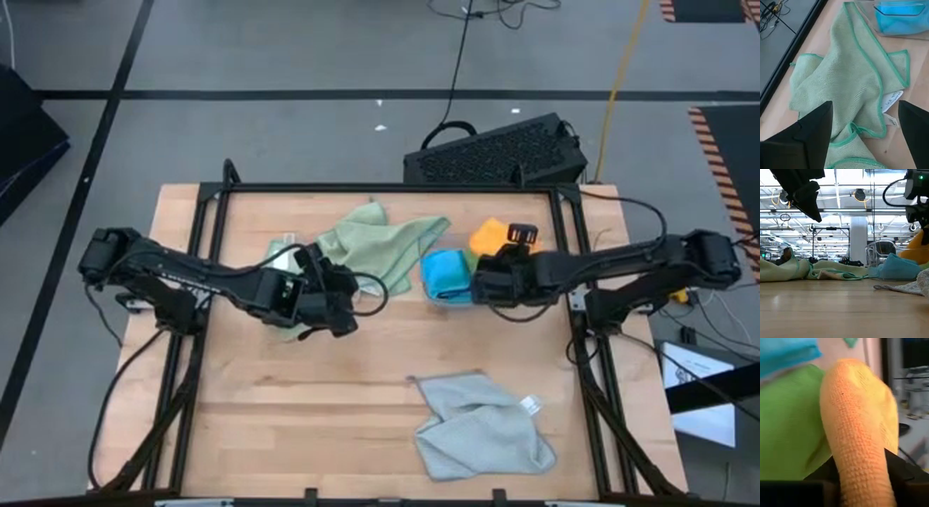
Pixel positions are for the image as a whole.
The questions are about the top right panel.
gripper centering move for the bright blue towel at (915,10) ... Right: 3.7 in, up: 3.0 in
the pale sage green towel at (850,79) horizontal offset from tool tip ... Left: 0.5 in
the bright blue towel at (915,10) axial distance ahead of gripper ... 7.4 in
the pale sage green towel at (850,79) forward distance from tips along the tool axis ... 6.9 in
